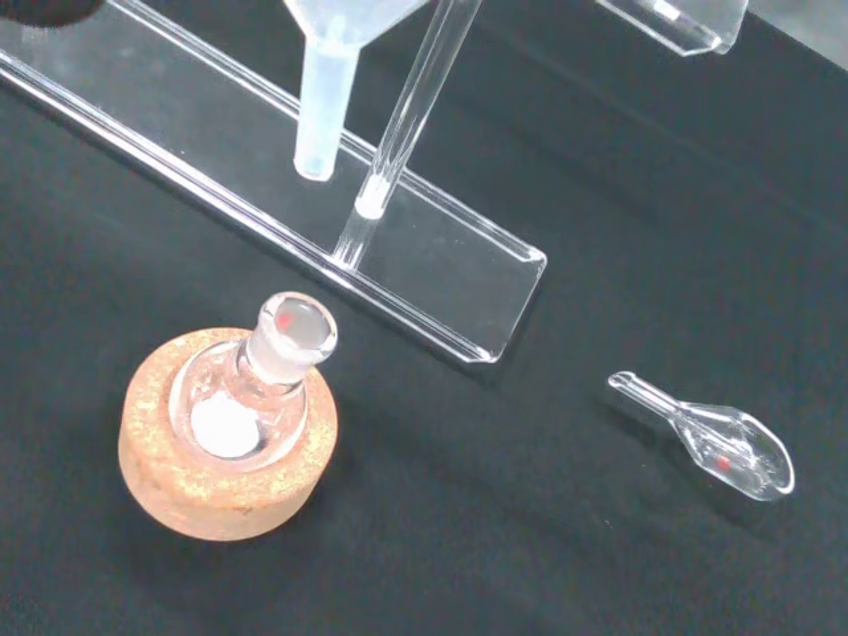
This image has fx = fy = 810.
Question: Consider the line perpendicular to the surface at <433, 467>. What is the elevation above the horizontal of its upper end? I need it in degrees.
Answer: 90°

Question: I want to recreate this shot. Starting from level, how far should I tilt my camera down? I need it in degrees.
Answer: 47°

